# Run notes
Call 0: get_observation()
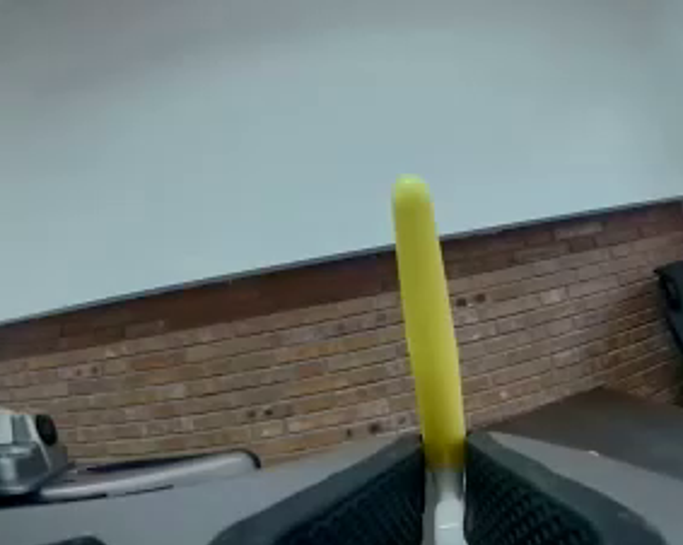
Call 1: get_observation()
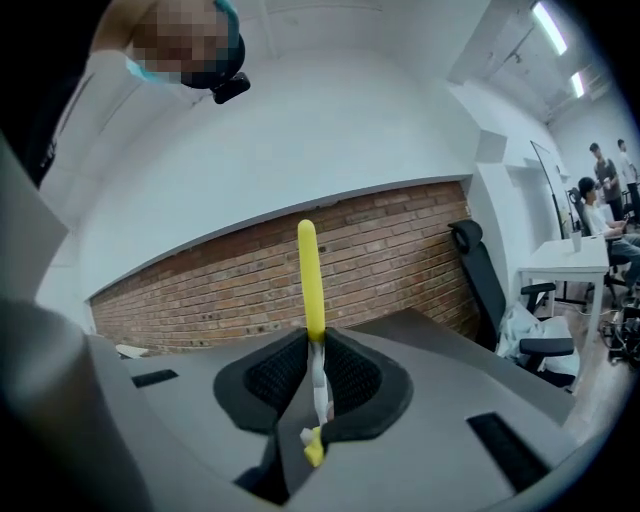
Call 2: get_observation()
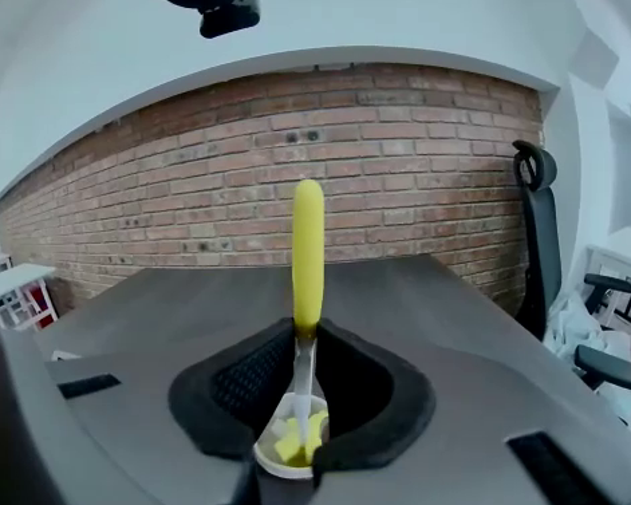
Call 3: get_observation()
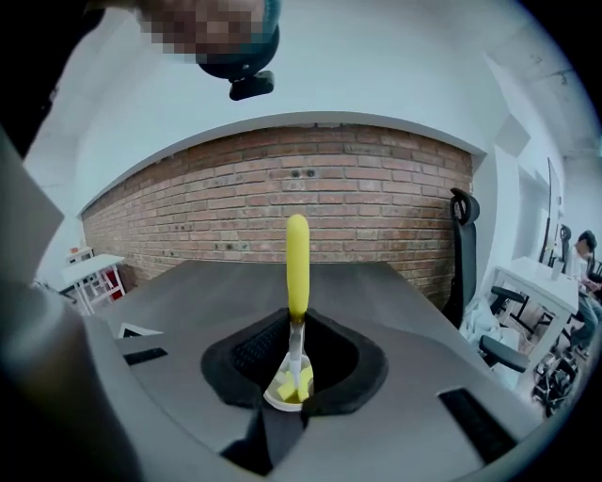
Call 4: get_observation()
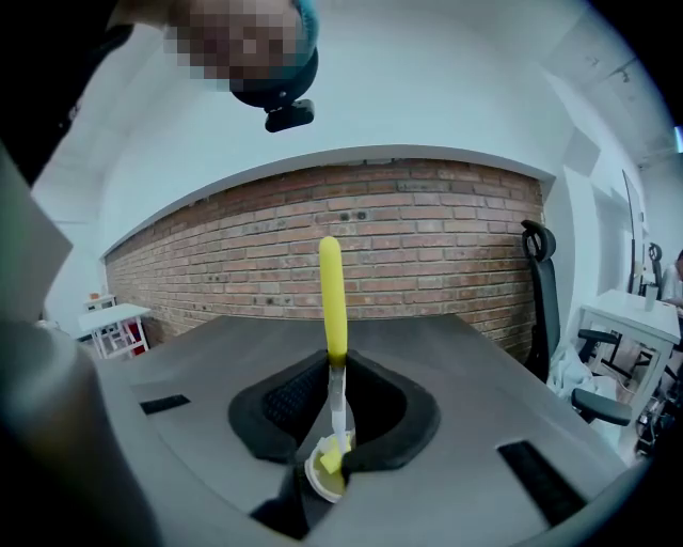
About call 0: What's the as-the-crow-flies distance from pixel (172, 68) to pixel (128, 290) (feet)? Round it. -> Looks like 3 ft.
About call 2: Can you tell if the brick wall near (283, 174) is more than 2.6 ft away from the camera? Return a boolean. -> False
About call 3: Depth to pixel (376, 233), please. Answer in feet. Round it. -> Somewhere near 2 ft.
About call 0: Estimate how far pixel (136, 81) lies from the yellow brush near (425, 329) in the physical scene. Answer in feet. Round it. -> Estimated: 6 ft.
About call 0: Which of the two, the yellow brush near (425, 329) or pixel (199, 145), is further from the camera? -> That's pixel (199, 145).
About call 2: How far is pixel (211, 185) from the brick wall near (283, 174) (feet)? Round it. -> Estimated: 1 ft.
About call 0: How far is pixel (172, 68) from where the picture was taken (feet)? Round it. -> 4 ft.
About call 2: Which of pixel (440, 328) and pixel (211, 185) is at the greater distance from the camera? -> Farther: pixel (211, 185)
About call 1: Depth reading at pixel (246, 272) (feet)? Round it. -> I'd say 3 ft.
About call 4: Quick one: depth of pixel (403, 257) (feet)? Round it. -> Approximately 2 ft.
